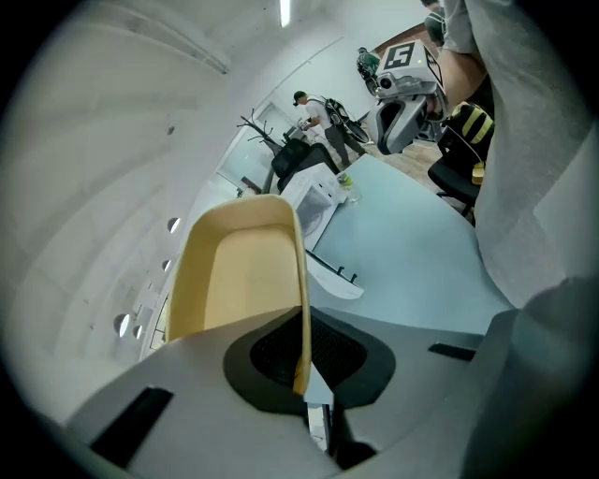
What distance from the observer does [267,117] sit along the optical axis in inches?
119.05

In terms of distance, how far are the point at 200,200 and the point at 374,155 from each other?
16.594ft

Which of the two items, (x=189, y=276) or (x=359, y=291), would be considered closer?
(x=189, y=276)

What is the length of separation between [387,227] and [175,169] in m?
5.236

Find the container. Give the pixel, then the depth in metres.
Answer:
(240, 270), 0.143 metres

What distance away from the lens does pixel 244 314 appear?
0.128m

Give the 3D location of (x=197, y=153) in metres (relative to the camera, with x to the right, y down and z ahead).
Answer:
(-2.863, -2.346, 3.097)

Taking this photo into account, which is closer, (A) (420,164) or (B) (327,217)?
(B) (327,217)

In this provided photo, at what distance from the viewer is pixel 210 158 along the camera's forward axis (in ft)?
10.829

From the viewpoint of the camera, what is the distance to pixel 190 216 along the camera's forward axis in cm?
432.1

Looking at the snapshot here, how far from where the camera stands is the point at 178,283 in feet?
0.390

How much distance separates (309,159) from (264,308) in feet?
3.818

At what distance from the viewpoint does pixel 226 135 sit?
9.816 ft

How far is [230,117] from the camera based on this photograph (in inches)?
106.53

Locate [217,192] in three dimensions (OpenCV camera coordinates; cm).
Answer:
(-270.9, -149.0, 412.6)

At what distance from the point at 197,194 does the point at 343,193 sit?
4923mm

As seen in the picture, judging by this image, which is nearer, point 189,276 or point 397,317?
point 189,276

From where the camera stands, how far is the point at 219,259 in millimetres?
150
